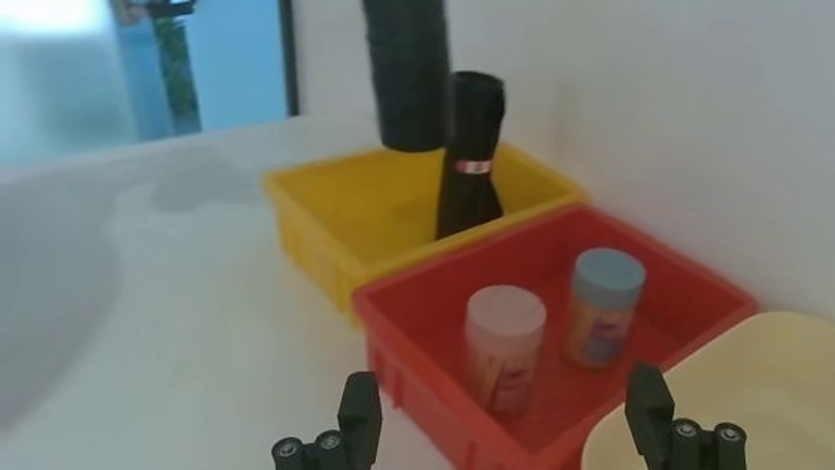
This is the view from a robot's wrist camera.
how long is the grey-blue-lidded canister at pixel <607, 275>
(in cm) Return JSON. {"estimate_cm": 8.8}
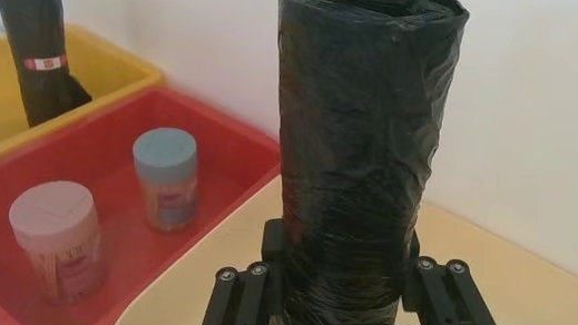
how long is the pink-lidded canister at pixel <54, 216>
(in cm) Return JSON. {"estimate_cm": 8.9}
